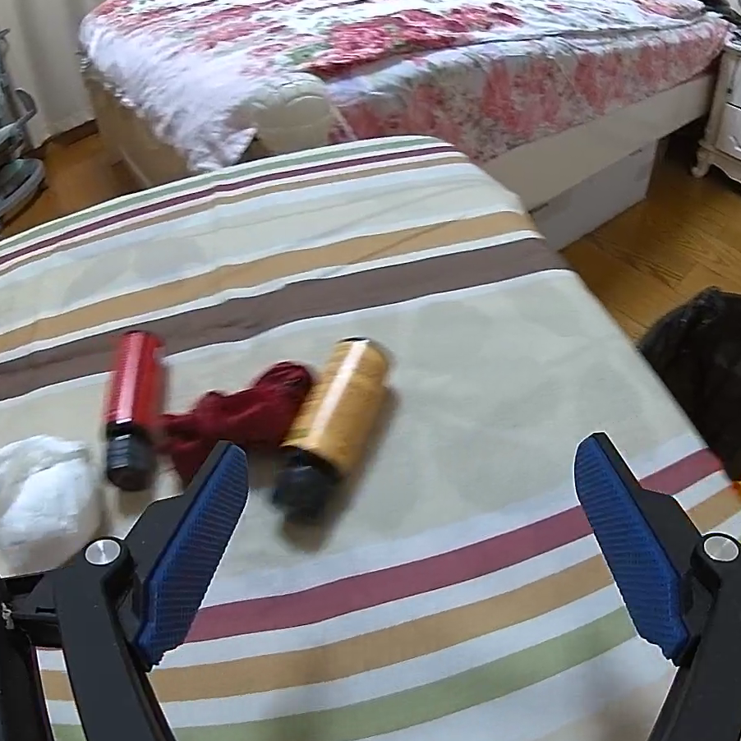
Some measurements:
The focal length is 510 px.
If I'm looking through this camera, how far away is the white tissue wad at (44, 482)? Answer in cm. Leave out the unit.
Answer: 13.3
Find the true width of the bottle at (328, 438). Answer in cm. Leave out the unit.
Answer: 2.6
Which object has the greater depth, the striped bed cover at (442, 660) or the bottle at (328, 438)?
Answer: bottle
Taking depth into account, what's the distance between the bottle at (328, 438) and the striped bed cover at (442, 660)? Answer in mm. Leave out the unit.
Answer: 82
